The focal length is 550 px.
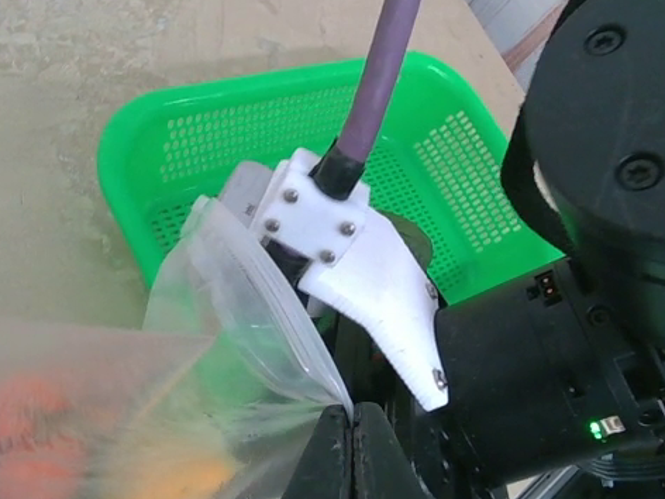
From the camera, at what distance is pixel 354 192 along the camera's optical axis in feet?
0.40

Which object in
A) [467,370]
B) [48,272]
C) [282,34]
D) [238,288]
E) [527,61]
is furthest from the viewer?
[527,61]

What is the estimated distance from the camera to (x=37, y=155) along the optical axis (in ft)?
1.38

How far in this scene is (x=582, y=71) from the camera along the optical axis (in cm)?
8.9

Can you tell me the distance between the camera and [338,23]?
2.121 ft

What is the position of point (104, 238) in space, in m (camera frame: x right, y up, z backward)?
(-0.173, 0.008, -0.419)

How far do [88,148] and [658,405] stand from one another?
43.0 centimetres

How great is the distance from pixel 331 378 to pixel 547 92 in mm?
70

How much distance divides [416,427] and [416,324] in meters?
0.03

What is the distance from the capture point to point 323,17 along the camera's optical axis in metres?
0.64

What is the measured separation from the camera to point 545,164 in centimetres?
8.7

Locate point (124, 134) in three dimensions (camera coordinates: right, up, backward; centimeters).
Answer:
(-13.6, 7.5, -35.8)

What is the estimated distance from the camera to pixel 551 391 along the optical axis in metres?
0.14

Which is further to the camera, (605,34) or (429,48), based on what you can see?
(429,48)

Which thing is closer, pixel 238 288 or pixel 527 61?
pixel 238 288

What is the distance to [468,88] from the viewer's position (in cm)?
54.5

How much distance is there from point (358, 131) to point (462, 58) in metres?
0.69
